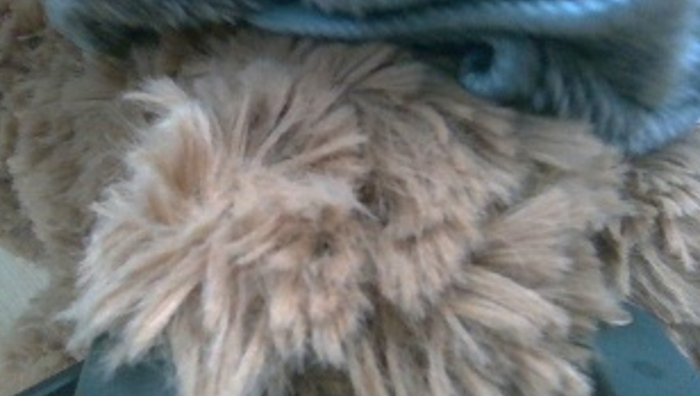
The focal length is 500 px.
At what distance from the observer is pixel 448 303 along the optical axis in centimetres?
6.9

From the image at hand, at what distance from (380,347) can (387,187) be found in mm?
22

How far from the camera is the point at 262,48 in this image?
0.082 metres

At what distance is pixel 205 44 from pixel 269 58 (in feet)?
0.042

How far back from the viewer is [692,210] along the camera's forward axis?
85 mm

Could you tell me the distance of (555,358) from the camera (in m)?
0.068

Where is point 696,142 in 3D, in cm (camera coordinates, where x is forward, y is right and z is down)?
(8.8, 5.8, -0.9)

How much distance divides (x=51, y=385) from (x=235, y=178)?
38 millimetres

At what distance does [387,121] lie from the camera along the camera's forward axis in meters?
0.076

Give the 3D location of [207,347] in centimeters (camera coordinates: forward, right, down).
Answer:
(6.5, -1.9, 2.0)

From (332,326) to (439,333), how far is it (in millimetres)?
15

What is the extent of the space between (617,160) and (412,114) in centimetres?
3.3

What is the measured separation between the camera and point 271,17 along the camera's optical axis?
0.262 feet

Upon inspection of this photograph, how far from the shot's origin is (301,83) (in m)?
0.078

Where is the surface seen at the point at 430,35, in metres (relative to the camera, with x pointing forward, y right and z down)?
(0.076, 0.012, -0.025)

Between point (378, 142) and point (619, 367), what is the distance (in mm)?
45

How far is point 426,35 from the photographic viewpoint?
7.6cm

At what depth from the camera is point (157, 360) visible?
6.6cm
